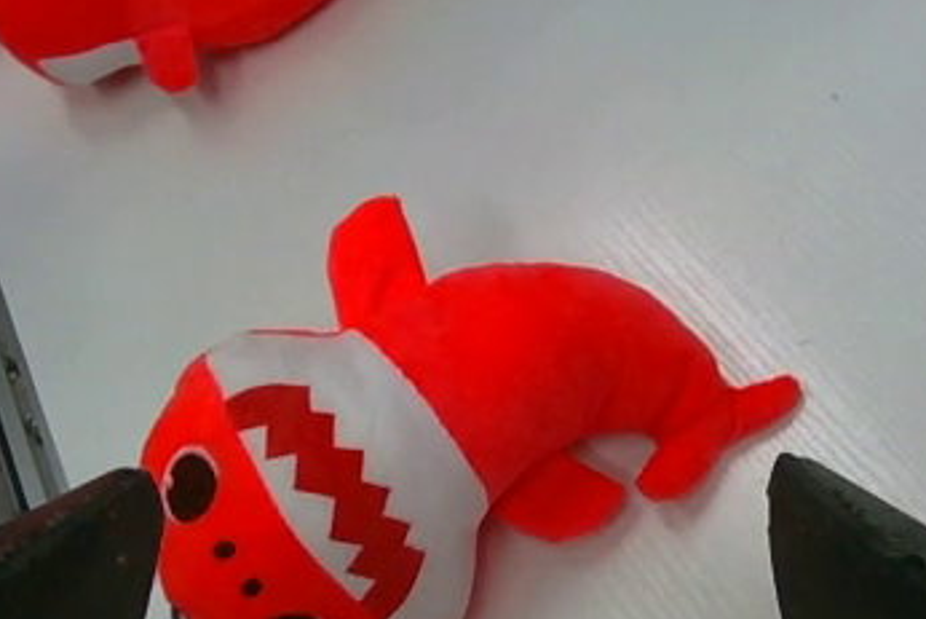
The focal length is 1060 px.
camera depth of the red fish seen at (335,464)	0.308 m
